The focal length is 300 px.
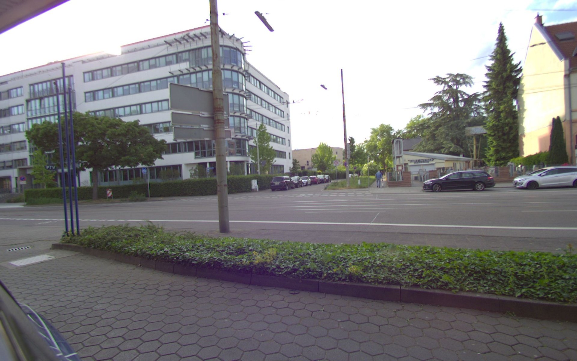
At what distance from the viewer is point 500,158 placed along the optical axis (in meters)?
39.0

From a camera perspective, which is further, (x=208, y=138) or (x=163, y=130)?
(x=163, y=130)

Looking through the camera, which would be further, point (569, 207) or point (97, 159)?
point (97, 159)

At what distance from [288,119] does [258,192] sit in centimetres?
4249

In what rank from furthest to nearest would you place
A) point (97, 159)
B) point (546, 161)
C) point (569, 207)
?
1. point (97, 159)
2. point (546, 161)
3. point (569, 207)

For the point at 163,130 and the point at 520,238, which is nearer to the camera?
the point at 520,238

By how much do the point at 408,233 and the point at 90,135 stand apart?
38290 mm

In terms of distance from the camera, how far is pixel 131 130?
101ft

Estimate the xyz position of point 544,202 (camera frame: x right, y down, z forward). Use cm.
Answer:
(1096, 95, 1264)

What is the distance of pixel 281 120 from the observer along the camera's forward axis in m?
68.6

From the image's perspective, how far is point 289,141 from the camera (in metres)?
73.6

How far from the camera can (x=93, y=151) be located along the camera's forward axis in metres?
30.9

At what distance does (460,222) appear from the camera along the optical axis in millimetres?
9653

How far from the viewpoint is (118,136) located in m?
29.7

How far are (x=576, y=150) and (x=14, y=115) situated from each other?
79.1 m

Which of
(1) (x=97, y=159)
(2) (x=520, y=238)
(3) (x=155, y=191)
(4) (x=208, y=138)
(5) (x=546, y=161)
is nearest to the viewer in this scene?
(2) (x=520, y=238)

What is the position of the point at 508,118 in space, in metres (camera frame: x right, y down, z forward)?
(28.30, -7.52, 37.88)

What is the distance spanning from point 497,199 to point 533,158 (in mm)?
20924

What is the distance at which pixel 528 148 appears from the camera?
35.0 metres

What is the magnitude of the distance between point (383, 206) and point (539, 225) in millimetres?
6561

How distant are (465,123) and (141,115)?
67290 mm

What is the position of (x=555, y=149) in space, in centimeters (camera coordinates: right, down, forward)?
(2388, -259, 2635)

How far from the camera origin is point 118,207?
25045mm
